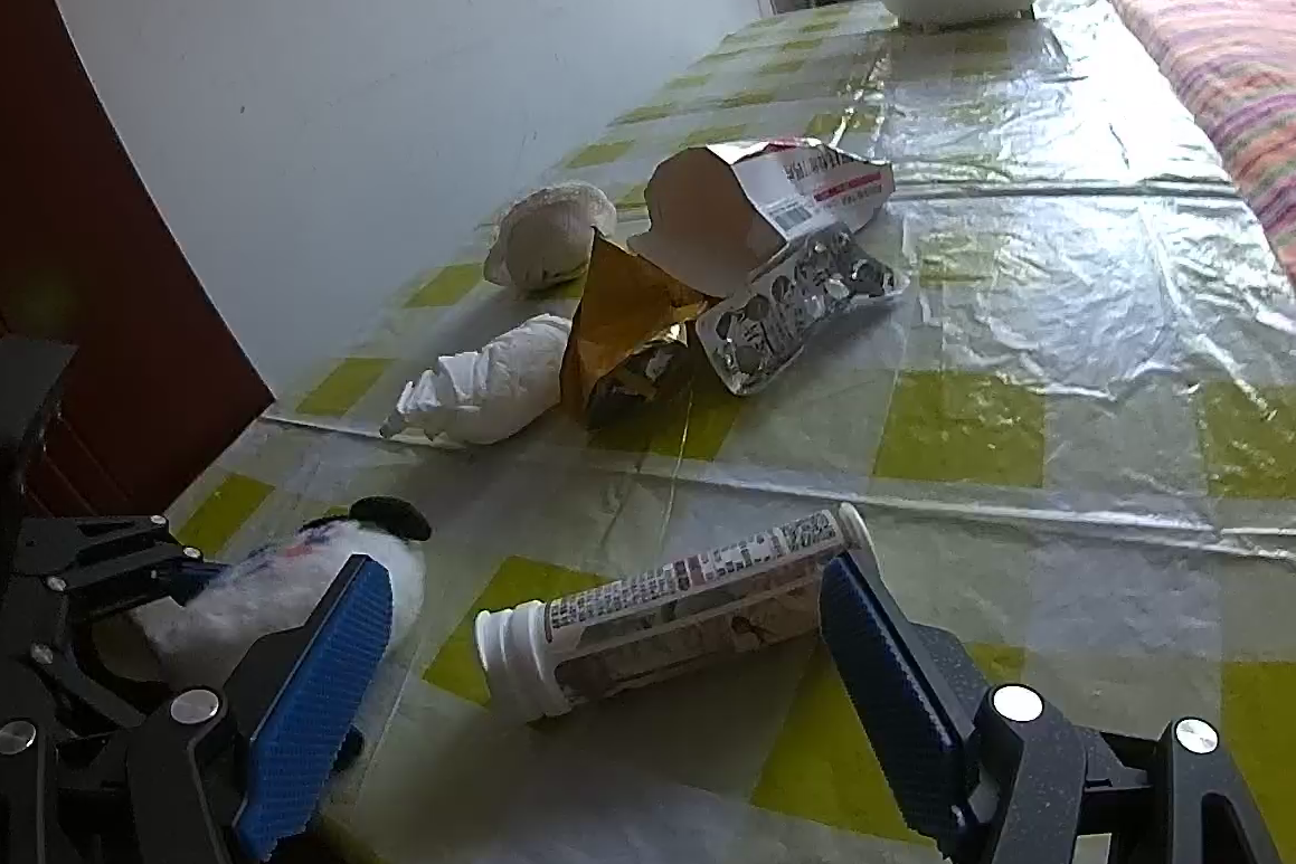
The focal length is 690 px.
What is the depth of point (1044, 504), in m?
0.170
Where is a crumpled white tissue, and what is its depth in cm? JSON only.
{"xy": [486, 387], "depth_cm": 27.3}
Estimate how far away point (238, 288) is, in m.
0.588
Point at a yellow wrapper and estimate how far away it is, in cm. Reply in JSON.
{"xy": [621, 331], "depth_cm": 27.2}
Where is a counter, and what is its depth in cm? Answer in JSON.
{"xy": [1135, 331], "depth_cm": 20.4}
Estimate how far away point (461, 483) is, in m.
0.280
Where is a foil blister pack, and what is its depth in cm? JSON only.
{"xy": [800, 309], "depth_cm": 27.2}
